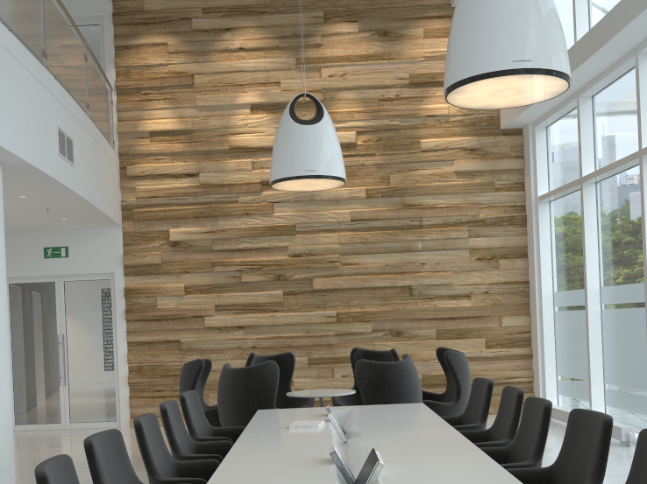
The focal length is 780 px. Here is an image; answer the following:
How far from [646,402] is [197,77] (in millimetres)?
7869

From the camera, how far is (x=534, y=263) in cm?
1148

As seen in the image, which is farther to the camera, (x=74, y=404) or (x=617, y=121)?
(x=74, y=404)

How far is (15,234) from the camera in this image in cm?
1204

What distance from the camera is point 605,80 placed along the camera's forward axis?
944 cm

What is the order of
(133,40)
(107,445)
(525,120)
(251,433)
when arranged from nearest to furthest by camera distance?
(107,445) < (251,433) < (525,120) < (133,40)

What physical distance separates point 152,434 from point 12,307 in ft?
26.7

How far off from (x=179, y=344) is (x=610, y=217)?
6.39m

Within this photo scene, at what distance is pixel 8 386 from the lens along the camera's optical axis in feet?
22.7

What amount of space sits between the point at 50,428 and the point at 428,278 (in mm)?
6271

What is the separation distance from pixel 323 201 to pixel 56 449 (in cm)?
522

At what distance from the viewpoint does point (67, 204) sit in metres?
9.70

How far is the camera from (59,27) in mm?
8862

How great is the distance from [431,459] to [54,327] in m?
9.16

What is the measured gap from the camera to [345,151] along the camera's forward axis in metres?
12.0

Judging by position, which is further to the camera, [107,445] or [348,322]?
[348,322]

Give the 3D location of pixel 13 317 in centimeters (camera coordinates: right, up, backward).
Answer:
(-484, -117, -1204)

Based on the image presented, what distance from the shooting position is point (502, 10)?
5.34 m

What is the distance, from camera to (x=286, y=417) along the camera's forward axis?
20.7ft

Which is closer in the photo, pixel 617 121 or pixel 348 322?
pixel 617 121

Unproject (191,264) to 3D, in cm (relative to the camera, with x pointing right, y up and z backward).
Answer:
(-202, -35, -1189)

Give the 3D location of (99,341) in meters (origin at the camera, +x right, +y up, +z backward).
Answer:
(-3.48, -1.55, -11.95)

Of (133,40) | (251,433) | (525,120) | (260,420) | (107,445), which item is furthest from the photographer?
(133,40)
